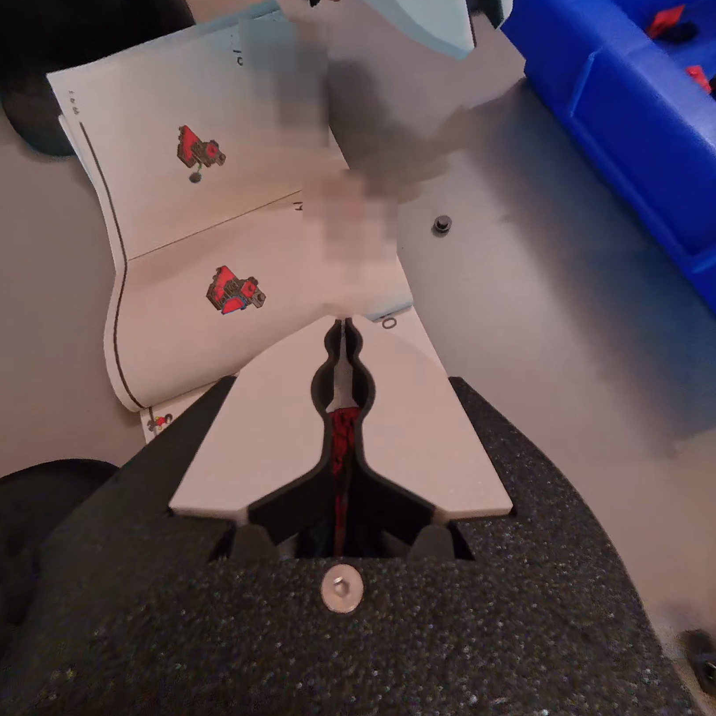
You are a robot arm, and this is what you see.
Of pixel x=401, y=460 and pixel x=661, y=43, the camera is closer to pixel x=401, y=460.
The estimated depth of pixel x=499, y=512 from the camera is 6.5 centimeters.
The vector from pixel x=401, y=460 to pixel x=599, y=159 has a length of 13.8 centimeters.
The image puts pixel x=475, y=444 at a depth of 7.8 centimeters.
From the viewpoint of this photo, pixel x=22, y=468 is 15.3 centimeters away.
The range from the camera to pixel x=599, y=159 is 13.1 centimeters.
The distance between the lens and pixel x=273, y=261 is 14.6 centimeters.
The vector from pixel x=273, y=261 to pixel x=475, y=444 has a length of 10.9 centimeters.
